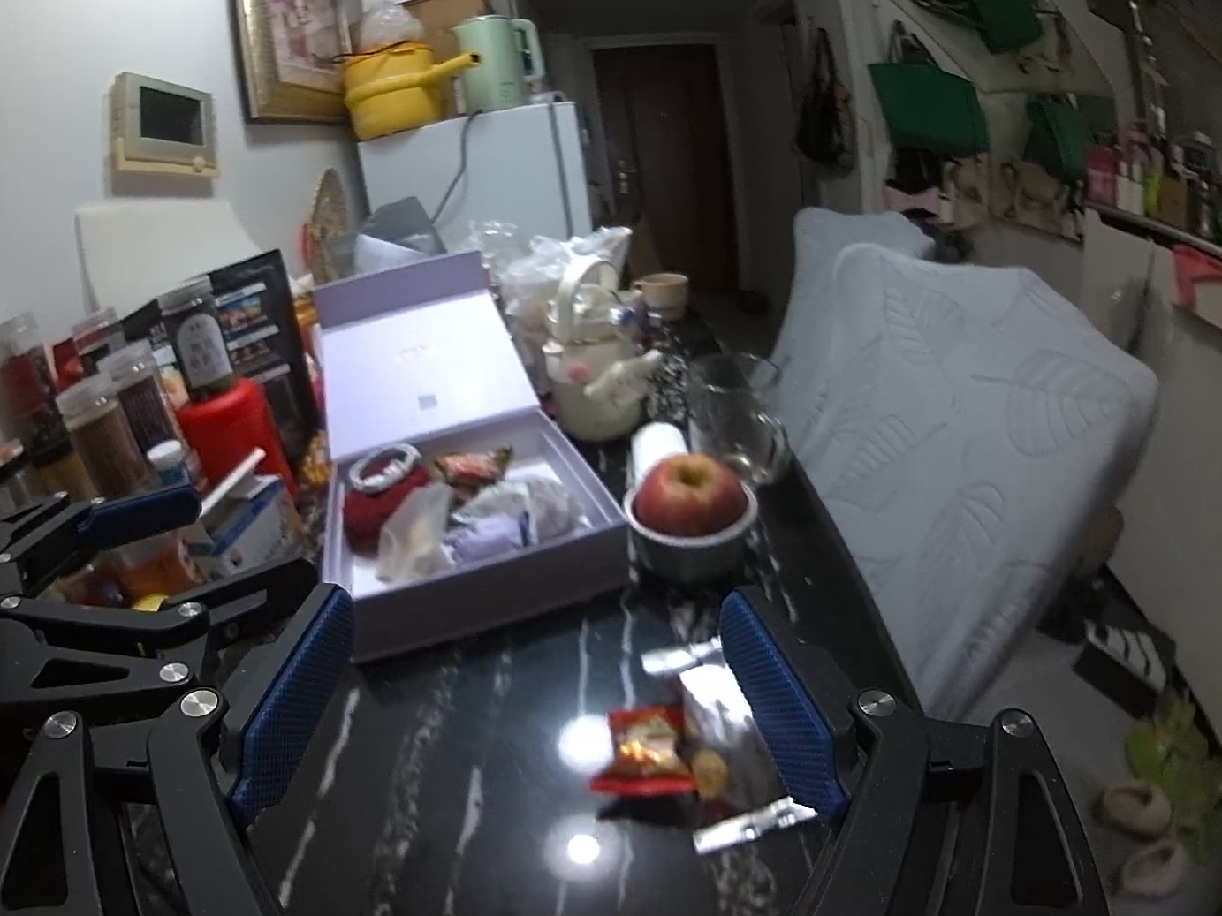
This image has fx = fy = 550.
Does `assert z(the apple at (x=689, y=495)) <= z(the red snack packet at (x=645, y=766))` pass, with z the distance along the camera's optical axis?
no
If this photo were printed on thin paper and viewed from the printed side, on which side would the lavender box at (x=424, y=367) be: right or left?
left
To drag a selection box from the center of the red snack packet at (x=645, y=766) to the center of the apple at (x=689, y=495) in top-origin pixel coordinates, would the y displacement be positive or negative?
negative
